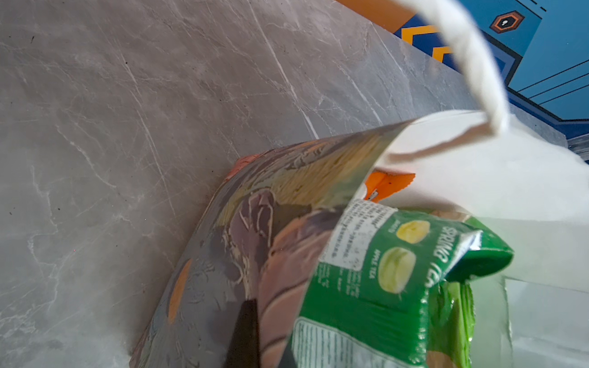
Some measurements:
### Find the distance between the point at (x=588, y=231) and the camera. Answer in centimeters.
Looks like 19.4 centimeters.

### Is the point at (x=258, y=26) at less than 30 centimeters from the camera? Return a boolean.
false

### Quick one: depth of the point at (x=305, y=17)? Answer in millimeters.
474 millimeters from the camera.

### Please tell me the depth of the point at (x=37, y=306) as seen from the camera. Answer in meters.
Approximately 0.250 meters.

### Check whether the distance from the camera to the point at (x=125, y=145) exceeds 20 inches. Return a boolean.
false

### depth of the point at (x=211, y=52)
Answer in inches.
14.9 inches or so.

